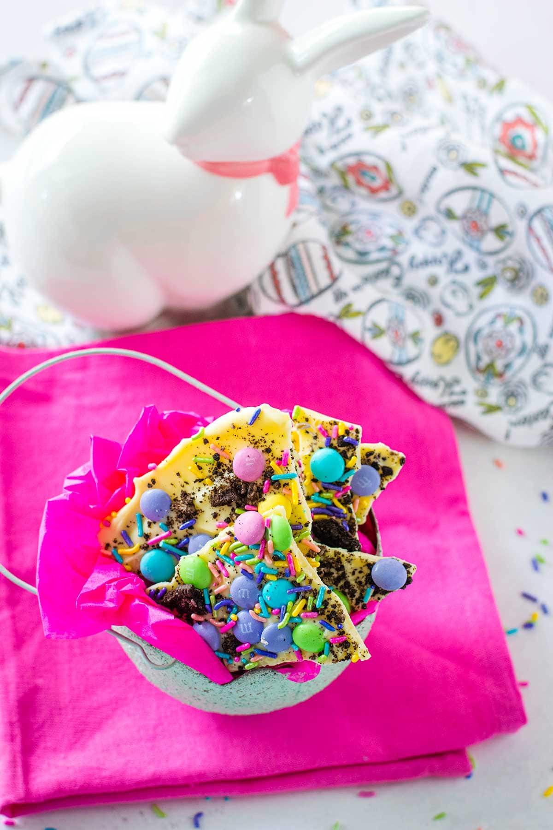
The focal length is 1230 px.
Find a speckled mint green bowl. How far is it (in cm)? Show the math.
Position in the image: (239, 689)
Opposite edges: (150, 681), (346, 666)
Size in pixels = √((346 − 150)² + (681 − 666)²) = 197 px
Physical size ≈ 8.5 cm
Depth = focal length × physical size / size in pixels = 1230 × 8.5 / 197 = 53.1 cm
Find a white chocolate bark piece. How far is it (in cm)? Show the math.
Position in the image: (210, 486)
Opposite edges: (102, 548), (290, 441)
Size in pixels = √((290 − 102)² + (548 − 441)²) = 216 px
Physical size ≈ 9.0 cm
Depth = focal length × physical size / size in pixels = 1230 × 9.0 / 216 = 51.2 cm
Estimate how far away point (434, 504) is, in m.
0.663
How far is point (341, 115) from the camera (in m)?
0.727
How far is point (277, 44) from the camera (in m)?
0.566
